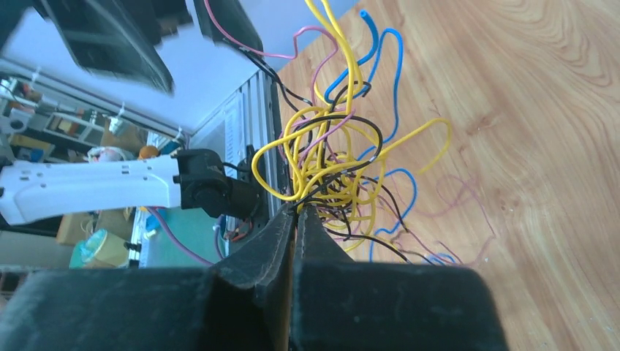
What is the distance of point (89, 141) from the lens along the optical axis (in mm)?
4084

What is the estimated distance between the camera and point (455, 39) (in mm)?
385

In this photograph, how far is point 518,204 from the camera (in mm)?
288

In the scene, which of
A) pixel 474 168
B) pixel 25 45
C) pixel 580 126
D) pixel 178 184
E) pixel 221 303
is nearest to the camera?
pixel 221 303

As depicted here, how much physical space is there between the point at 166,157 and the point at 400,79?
344mm

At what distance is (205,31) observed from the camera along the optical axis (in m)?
0.236

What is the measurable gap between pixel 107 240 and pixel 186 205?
2.179m

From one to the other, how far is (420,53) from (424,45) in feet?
0.040

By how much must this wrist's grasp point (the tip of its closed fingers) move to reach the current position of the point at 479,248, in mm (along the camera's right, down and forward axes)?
(172, 53, 149)

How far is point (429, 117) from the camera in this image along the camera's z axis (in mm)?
377

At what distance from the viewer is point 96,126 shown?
13.187ft

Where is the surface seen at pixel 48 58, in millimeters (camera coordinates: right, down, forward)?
(-493, -219, 594)

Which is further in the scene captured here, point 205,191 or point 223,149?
point 223,149

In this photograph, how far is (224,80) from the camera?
70.6 cm

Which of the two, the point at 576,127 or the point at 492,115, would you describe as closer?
the point at 576,127

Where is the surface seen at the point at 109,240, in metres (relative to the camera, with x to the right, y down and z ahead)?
(-1.395, 0.475, 2.197)

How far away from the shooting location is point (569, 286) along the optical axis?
0.810 ft

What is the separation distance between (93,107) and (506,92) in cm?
77.6

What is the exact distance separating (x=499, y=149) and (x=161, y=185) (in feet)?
1.338

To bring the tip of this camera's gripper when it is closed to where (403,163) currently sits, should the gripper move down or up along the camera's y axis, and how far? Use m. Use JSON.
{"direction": "up", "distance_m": 0.031}

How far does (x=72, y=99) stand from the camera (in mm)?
660

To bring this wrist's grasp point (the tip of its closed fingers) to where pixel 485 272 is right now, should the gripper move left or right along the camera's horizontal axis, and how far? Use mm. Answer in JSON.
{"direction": "right", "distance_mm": 172}

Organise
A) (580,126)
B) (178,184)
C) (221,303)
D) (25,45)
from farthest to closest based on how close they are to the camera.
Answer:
1. (25,45)
2. (178,184)
3. (580,126)
4. (221,303)

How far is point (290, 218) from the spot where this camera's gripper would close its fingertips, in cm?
2.9

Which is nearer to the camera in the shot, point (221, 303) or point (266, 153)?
point (221, 303)

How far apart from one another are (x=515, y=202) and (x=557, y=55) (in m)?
0.151

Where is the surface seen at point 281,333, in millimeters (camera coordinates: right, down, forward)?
(-6, 40, 78)
